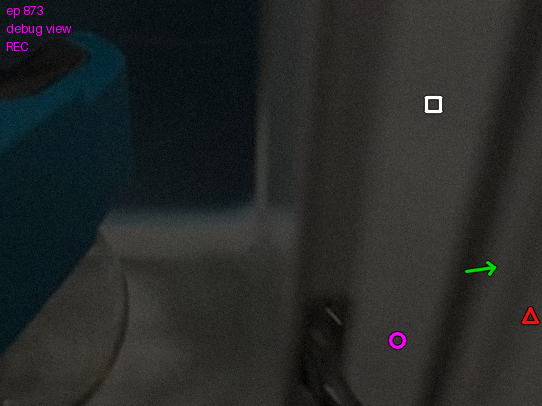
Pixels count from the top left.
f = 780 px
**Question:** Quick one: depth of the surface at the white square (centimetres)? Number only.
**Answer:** 14.6

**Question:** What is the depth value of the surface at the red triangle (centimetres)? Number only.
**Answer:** 14.4

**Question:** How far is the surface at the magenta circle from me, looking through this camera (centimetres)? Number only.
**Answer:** 17.4

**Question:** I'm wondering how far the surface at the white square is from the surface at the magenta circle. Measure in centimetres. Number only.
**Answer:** 5.8

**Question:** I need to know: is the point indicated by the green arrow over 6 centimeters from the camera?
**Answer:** yes

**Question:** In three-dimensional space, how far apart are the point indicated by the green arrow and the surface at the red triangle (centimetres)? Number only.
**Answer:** 1.3

